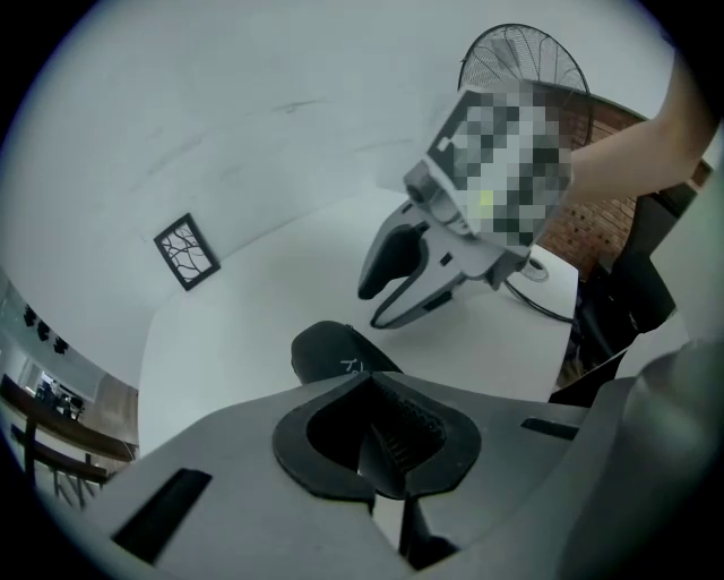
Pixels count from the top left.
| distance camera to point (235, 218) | 33.6 centimeters |
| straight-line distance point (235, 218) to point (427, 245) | 43.7 centimeters |
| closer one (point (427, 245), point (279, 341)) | point (427, 245) |
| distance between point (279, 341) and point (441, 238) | 21.2 centimeters |
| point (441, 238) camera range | 11.5 centimeters |
